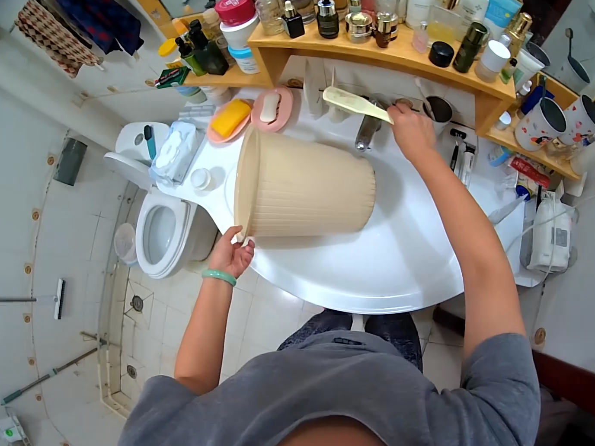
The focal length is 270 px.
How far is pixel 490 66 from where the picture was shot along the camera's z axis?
0.863 feet

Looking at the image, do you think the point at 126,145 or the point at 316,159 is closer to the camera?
the point at 316,159

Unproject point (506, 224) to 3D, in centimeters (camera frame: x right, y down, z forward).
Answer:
(53.7, 0.2, 52.7)

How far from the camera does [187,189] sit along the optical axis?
0.727m

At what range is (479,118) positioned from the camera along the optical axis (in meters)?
0.429

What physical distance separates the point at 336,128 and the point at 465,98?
1.175 feet

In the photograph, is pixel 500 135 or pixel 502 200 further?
pixel 502 200

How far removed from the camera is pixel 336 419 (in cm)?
16.6

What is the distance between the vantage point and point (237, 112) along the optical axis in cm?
66.0

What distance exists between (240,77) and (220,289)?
0.450m

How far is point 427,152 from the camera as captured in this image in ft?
1.342

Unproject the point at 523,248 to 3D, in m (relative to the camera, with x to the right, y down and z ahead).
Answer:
(0.588, 0.064, 0.502)

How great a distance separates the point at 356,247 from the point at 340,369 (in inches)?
18.21

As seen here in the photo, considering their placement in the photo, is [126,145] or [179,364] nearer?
[179,364]

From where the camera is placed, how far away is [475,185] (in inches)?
21.73

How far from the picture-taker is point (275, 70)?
49.4cm

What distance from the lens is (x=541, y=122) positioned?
0.959 ft

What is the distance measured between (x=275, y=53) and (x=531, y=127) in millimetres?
522

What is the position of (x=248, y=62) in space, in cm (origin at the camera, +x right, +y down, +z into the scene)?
(-10.7, -33.3, 47.4)

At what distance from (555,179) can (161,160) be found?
1111 millimetres

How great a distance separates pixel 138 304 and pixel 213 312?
1.764 meters

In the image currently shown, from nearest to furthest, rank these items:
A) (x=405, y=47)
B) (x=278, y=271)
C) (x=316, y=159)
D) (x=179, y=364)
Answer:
(x=405, y=47) < (x=179, y=364) < (x=316, y=159) < (x=278, y=271)

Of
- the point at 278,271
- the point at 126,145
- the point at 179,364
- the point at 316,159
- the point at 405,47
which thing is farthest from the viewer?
the point at 126,145
